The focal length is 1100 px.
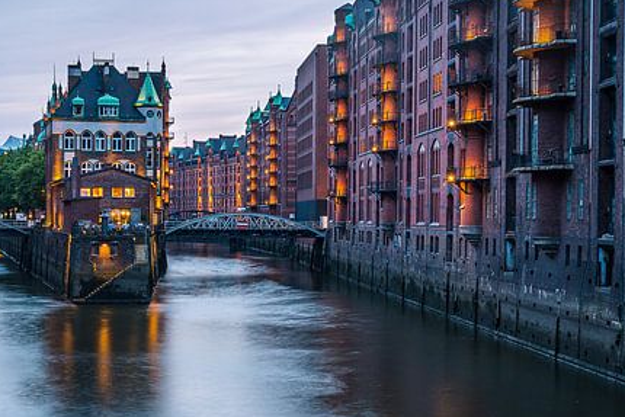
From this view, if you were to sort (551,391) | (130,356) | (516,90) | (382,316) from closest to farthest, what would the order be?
(551,391) < (130,356) < (516,90) < (382,316)

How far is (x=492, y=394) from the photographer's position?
41.1m

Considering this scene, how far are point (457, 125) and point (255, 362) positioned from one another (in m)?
24.2

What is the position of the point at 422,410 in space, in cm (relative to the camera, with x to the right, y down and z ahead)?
(376, 697, 3818)

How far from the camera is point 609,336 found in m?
43.8

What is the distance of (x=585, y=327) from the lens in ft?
153

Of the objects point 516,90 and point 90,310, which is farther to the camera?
point 90,310

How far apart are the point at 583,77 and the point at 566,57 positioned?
98.8 inches

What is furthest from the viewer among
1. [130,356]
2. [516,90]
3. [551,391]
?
[516,90]

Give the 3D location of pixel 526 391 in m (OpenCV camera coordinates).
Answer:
(7.89, 6.79, 41.41)

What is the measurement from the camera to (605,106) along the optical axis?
159 ft

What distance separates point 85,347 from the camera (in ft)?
174

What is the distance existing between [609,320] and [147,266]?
40686mm

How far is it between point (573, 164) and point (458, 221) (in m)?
20.6

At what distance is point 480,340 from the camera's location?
57213 mm

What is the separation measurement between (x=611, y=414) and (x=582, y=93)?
18.6 metres

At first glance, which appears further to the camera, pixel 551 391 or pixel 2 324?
pixel 2 324

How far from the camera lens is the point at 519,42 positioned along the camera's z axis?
184 feet

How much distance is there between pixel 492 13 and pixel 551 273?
18.4 metres

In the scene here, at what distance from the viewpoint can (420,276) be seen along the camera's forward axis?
78.0 metres

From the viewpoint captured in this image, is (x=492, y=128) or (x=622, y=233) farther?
(x=492, y=128)

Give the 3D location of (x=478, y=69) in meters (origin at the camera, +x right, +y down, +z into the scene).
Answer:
(9.70, -8.17, 66.27)

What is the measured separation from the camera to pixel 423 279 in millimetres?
76827
